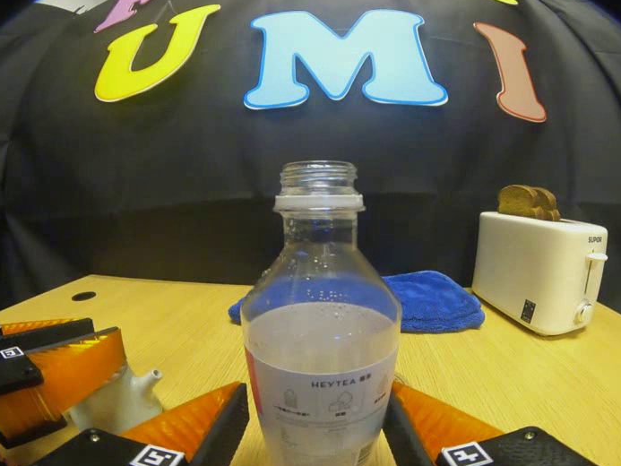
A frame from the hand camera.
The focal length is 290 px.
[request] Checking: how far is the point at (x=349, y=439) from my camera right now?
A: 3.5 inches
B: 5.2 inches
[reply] A
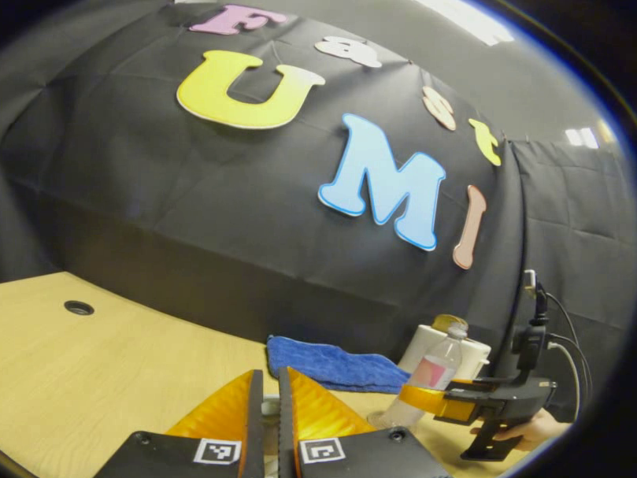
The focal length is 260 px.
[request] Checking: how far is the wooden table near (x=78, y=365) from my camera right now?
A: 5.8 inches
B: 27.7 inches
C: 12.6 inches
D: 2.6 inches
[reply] A
